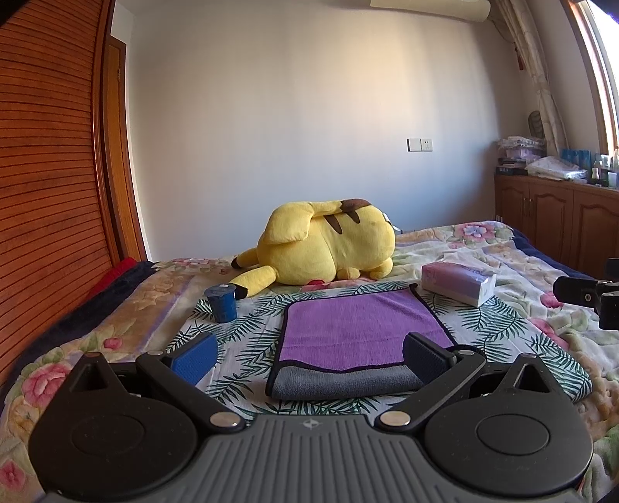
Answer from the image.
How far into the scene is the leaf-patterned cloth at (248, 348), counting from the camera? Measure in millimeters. 480
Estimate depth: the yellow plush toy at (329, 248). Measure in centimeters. 77.9
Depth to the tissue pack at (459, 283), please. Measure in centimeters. 54.5
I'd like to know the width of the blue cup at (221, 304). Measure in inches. 2.3
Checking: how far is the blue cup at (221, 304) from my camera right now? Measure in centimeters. 56.5
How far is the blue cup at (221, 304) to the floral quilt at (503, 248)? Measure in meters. 0.942
